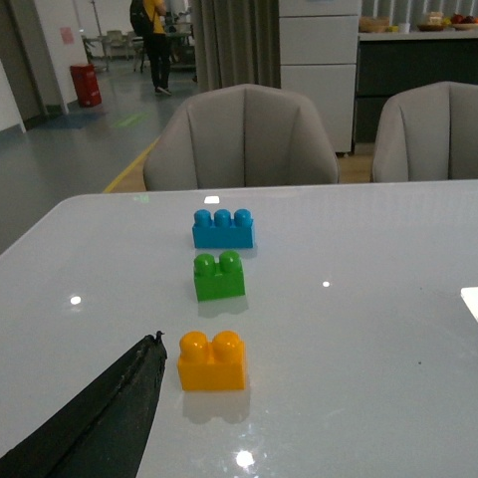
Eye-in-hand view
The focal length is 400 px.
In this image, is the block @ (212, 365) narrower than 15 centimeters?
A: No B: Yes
B

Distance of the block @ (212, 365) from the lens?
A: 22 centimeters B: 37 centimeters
B

